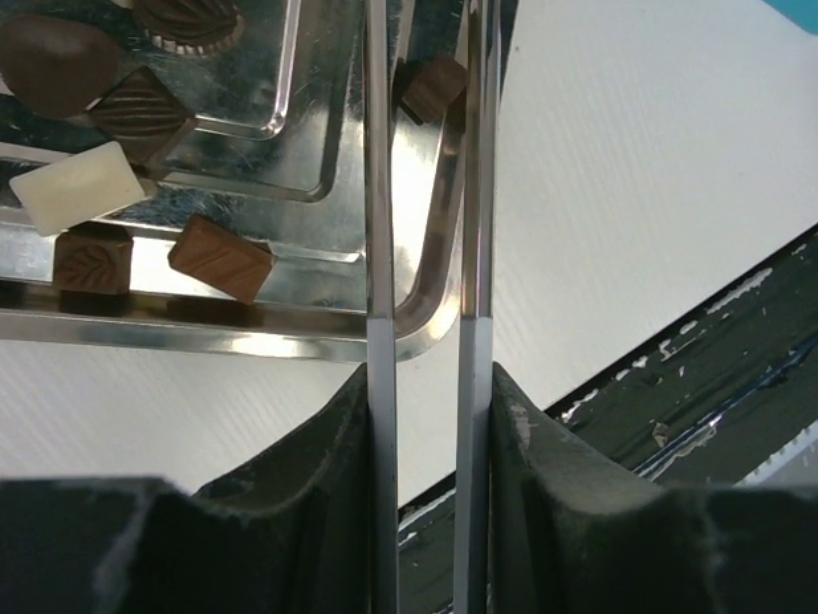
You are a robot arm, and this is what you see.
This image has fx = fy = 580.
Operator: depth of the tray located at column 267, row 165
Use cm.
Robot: Around 22.6 centimeters
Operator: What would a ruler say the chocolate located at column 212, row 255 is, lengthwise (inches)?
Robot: Around 1.3 inches
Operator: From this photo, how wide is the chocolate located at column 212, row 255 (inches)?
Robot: Around 0.8 inches
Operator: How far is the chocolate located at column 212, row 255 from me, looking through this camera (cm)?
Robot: Around 21.2 centimeters
